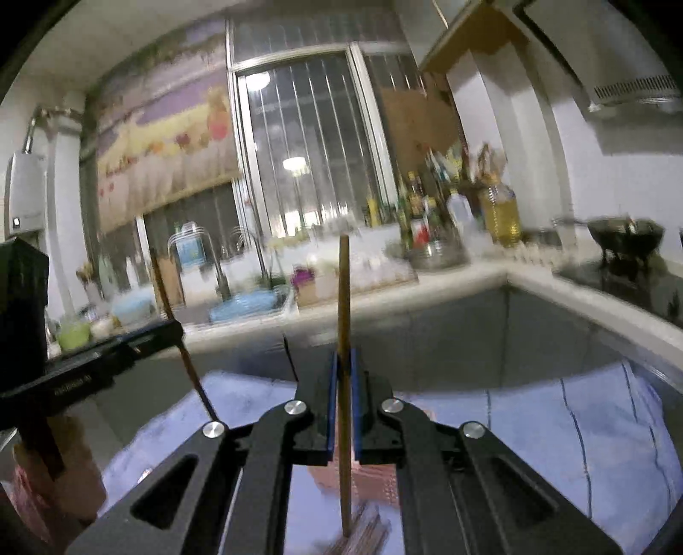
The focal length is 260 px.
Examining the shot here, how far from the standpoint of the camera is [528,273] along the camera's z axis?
0.667 meters

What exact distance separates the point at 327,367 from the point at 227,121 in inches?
57.40

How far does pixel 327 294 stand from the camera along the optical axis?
82.2cm

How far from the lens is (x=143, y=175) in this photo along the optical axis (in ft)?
3.439

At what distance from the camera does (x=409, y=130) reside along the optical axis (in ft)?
3.828

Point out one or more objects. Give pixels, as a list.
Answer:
- lighter tan chopstick (343, 290)

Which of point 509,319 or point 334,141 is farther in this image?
point 334,141

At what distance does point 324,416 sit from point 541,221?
1.295 metres

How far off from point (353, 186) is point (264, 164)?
51.1 cm

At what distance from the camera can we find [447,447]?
67 mm

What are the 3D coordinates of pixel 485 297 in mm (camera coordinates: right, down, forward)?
(461, 17, 774)

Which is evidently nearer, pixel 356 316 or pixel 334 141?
pixel 356 316

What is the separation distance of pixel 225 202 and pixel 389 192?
2.753 ft

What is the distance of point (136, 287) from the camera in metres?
1.186

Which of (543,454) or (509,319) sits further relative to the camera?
(509,319)

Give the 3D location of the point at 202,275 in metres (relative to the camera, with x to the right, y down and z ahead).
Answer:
(-0.712, -0.086, 1.180)

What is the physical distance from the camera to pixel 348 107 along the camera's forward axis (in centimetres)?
125.2

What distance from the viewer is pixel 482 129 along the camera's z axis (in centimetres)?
96.6
